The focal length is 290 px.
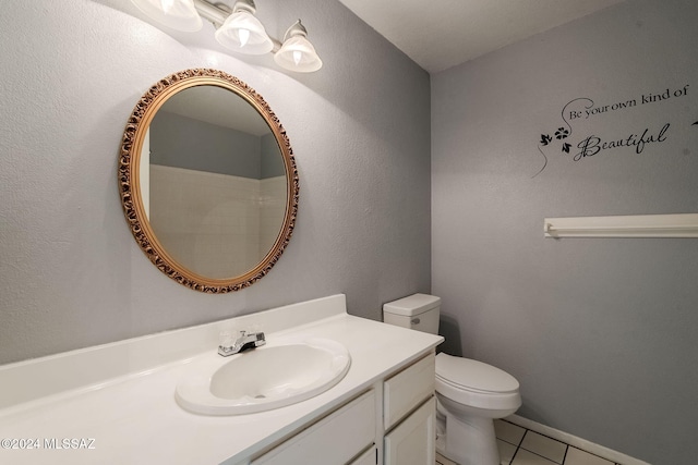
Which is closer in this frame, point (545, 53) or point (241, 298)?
point (241, 298)

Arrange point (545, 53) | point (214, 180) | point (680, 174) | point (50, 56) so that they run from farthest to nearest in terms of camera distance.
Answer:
point (545, 53) > point (680, 174) > point (214, 180) > point (50, 56)

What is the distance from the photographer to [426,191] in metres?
2.18

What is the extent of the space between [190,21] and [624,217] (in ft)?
6.82

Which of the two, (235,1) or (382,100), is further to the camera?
(382,100)

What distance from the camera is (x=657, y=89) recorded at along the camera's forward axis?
4.71 ft

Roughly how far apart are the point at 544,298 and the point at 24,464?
2.14 metres

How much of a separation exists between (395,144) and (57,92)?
5.07 ft

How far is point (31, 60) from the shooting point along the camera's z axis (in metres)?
0.75

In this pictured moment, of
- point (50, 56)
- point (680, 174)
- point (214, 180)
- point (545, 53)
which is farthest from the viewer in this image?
point (545, 53)

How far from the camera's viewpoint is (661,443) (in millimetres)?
1419

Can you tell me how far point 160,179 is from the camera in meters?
0.94

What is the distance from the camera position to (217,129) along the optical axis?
109cm

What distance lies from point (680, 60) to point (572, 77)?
1.36ft

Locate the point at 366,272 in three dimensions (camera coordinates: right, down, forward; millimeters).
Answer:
(102, 229, 1667)

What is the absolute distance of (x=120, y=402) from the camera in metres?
0.74

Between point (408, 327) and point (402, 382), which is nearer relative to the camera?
point (402, 382)

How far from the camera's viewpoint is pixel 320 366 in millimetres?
1057

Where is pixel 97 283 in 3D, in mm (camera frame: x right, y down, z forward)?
(-714, 146, 833)

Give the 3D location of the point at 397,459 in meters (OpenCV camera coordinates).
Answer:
(0.16, 0.76, 0.98)

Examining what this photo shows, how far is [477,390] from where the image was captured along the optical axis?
1.41 metres

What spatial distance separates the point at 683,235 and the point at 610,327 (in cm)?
55

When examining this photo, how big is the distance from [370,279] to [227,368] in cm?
92
